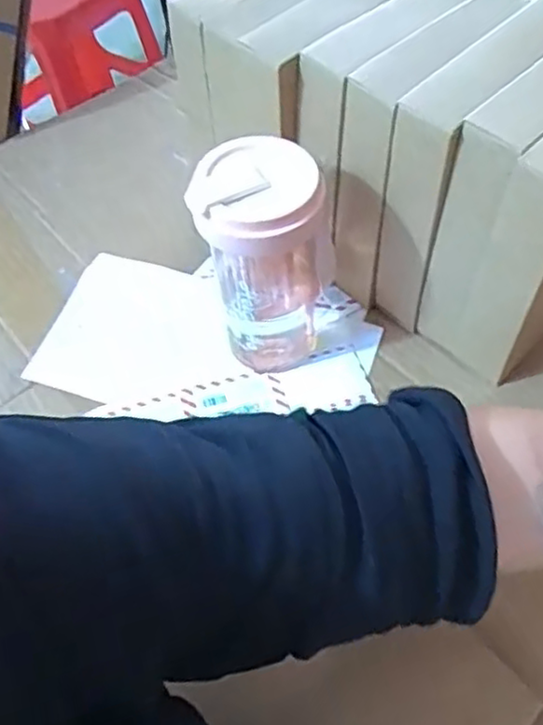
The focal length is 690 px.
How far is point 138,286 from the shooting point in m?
0.619

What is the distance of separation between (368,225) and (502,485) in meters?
0.239

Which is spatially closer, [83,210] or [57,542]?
[57,542]

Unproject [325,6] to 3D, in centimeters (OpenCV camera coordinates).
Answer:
(3.8, -25.0, 46.7)

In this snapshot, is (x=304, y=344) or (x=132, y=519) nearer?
(x=132, y=519)

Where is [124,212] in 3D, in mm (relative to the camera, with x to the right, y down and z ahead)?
(-147, -151, 686)

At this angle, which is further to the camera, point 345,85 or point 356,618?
point 345,85

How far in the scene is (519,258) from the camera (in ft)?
1.385

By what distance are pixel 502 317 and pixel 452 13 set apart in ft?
0.702

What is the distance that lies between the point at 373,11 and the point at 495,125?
0.143m

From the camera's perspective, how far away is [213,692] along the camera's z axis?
0.349 meters

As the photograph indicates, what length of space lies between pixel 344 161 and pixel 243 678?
0.322 m

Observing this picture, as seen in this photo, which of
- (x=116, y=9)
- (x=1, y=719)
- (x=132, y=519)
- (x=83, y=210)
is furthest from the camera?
(x=116, y=9)

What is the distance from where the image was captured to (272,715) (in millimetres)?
354

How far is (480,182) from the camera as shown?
0.405 m

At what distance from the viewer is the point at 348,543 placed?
276 millimetres

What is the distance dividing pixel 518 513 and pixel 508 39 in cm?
30.6

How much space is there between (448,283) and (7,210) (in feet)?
1.443

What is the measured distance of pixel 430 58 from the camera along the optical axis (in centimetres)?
43.4

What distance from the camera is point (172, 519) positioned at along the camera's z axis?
25.4 centimetres

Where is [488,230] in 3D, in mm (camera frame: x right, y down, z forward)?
(137, -83, 428)

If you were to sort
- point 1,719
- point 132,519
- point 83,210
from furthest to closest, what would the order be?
point 83,210, point 132,519, point 1,719

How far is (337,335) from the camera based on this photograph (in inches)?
22.28
